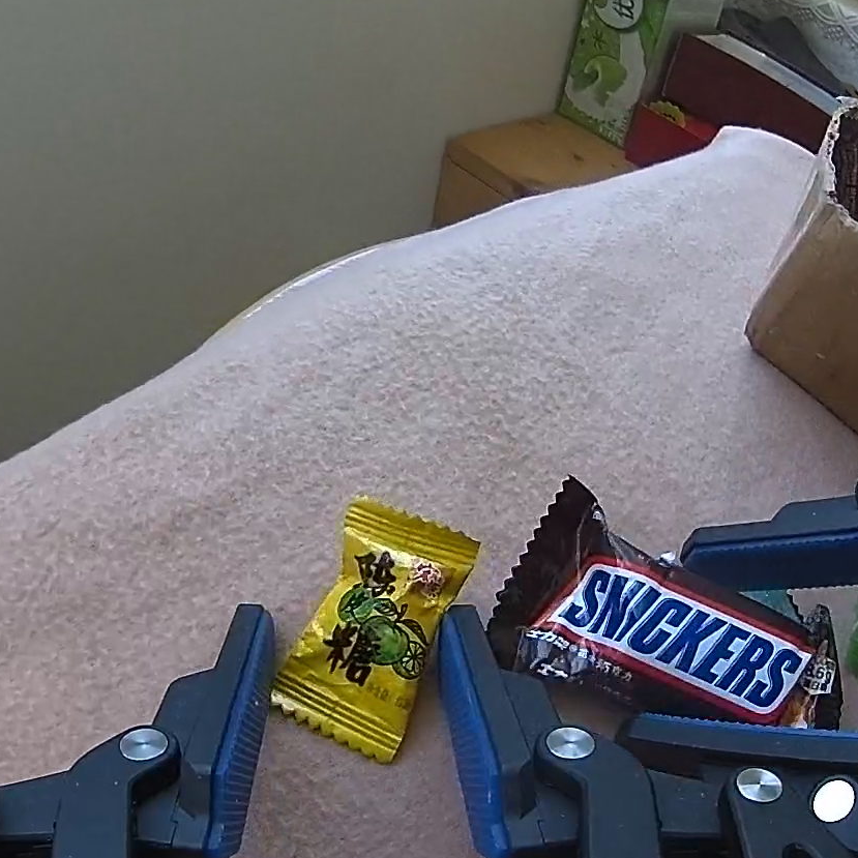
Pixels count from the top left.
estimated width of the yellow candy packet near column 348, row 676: 23 mm
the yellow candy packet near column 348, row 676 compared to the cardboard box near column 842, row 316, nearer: the yellow candy packet
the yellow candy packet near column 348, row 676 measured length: 46 mm
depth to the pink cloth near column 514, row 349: 167 mm
